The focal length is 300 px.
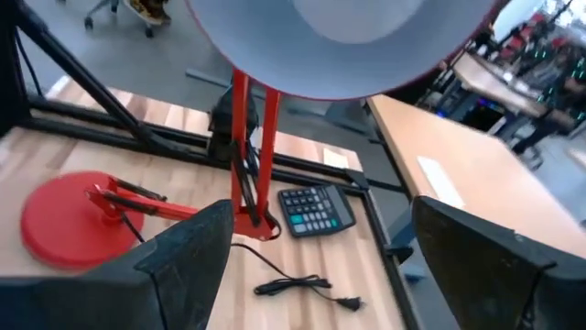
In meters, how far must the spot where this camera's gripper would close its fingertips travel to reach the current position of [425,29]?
0.106

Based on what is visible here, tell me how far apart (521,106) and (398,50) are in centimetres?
275.3

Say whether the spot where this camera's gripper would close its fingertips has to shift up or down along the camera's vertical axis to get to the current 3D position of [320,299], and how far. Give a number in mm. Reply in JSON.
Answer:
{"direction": "down", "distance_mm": 216}

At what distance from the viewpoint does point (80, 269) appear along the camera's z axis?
0.409 meters

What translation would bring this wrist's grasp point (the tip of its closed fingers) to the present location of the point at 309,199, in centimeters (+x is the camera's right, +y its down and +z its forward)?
(2.7, 5.7, 53.8)

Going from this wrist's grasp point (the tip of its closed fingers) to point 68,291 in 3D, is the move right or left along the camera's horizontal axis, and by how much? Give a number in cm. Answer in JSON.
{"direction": "left", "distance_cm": 4.3}

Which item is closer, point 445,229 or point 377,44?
point 445,229

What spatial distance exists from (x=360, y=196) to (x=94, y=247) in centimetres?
56.9

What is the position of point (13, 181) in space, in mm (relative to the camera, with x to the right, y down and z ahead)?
(-440, 26, 460)

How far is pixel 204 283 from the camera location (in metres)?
0.086

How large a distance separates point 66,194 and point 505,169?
133.1cm

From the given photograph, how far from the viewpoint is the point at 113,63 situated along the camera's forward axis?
1.755 m

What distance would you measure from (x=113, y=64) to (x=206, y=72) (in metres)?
0.561

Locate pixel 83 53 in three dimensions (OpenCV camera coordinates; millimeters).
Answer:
(-1228, -652, 1718)

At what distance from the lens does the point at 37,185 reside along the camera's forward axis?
1.540 ft

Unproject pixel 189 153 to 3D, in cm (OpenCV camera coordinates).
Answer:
(-21.5, -2.4, 61.7)

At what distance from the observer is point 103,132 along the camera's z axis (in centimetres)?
57.4

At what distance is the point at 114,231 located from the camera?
17.50 inches

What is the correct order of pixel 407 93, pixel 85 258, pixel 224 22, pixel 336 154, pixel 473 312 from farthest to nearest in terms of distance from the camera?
pixel 407 93
pixel 336 154
pixel 85 258
pixel 224 22
pixel 473 312

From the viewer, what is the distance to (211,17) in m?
0.138

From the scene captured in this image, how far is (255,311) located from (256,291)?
3.0 centimetres

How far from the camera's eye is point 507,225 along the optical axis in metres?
0.818

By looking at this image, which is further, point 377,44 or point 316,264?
point 316,264

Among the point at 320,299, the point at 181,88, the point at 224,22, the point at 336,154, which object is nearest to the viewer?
the point at 224,22

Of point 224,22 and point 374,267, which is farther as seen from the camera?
point 374,267

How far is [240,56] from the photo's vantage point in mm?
149

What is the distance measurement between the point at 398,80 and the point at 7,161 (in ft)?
2.018
